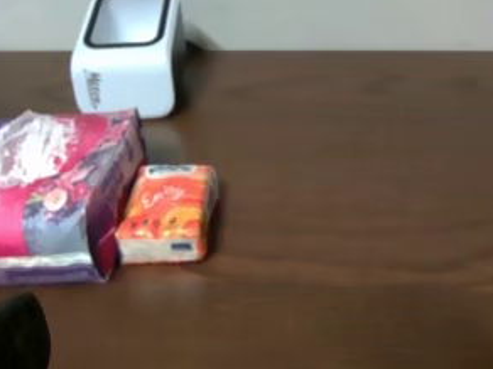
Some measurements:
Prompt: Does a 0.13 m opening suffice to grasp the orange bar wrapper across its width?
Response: Yes

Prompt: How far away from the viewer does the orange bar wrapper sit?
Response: Roughly 0.343 m

